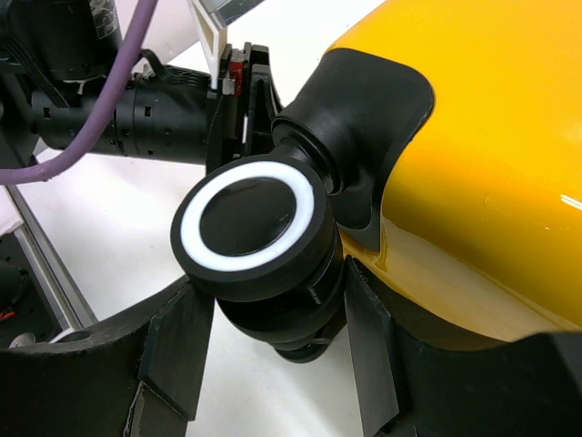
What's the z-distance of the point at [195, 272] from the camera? The depth is 105 millimetres.
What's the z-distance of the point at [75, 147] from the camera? The depth is 187 millimetres.
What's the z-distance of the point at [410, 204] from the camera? The depth is 135 millimetres.
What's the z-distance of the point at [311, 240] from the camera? The depth is 104 millimetres.
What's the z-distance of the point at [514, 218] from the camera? The depth is 112 millimetres.
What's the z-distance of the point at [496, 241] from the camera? The depth is 118 millimetres.
